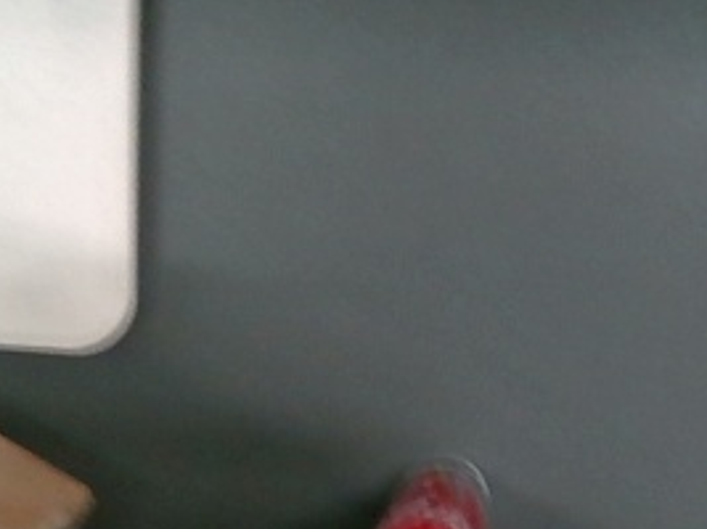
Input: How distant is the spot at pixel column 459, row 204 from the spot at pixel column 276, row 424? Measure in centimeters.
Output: 16.1 cm
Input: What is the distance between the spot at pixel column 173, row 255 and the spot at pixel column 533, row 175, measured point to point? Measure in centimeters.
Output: 20.4 cm
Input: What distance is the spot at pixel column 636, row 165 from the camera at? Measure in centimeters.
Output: 54.1 cm
